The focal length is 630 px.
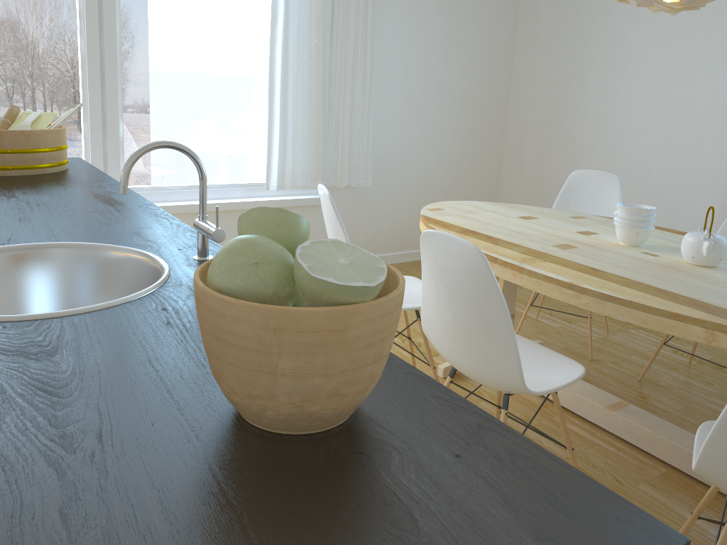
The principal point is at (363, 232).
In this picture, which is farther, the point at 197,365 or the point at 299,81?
the point at 299,81

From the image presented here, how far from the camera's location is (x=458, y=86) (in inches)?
186

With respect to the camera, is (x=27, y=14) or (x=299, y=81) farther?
(x=299, y=81)

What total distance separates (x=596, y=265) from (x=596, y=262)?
0.17 ft

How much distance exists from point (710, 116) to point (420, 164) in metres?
1.90

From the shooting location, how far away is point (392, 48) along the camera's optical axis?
431 centimetres

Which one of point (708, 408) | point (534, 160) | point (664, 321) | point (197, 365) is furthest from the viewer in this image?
point (534, 160)

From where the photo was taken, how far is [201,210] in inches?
44.5

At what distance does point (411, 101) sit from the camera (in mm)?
4499

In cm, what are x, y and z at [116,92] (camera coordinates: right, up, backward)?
(-135, 77, -344)

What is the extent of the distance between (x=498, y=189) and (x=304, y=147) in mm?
1948

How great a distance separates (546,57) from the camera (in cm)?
471

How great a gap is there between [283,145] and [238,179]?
1.19 ft

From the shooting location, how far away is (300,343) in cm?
53

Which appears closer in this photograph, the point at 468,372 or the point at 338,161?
the point at 468,372

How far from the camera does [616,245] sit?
2.47 m

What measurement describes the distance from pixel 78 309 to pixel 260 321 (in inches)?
17.9

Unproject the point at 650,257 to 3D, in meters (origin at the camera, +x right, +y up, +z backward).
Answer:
(1.05, -0.09, -2.31)

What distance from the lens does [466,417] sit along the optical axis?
25.3 inches

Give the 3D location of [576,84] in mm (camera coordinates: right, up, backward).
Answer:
(1525, 1067, -4506)

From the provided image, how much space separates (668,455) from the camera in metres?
2.27

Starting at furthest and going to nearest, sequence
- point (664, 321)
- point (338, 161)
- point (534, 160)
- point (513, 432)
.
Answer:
point (534, 160), point (338, 161), point (664, 321), point (513, 432)

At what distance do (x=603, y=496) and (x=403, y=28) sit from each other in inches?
163
